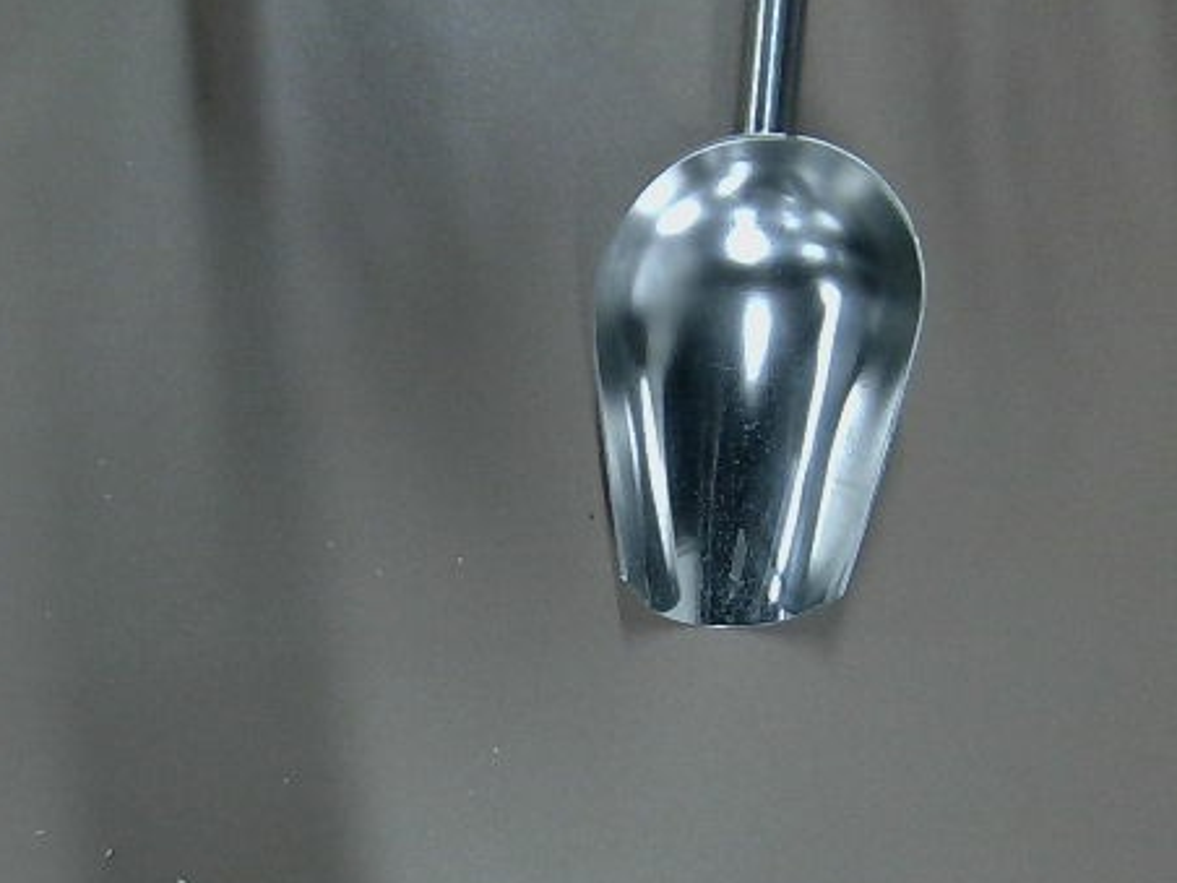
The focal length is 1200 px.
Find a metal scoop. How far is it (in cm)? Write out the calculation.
Location: (759, 285)
Edge pixels: (597, 299), (923, 299)
Span in the image = 923 - 597 = 326 px
Actual span ≈ 9.4 cm
Depth = focal length * actual span / span in the image = 1200 * 9.4 / 326 = 34.6 cm
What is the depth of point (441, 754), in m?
0.40
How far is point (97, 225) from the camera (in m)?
0.41
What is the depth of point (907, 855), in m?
0.39
